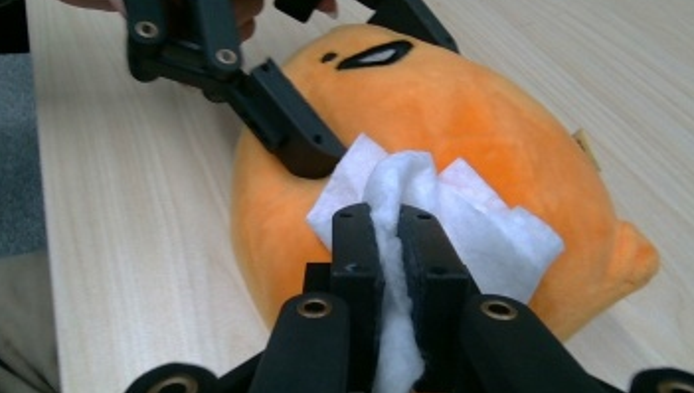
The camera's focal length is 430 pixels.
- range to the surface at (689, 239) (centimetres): 21.0
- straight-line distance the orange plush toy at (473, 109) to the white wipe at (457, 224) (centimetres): 4.7
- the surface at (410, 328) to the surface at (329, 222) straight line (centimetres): 3.8
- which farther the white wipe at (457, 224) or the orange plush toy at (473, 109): orange plush toy
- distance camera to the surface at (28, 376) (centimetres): 24.5
